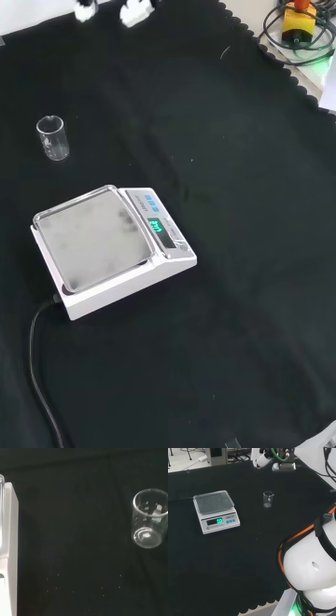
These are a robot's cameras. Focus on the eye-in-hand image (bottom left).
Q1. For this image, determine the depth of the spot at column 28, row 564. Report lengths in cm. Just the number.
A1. 44.7

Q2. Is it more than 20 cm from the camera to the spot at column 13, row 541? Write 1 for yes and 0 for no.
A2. 1

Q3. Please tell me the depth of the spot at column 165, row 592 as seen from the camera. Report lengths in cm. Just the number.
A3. 40.9

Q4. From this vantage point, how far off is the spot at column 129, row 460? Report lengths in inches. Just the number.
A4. 23.2

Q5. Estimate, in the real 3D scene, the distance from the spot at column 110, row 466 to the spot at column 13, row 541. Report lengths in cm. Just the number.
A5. 26.0

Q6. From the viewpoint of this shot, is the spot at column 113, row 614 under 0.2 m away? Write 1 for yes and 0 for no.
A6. 0

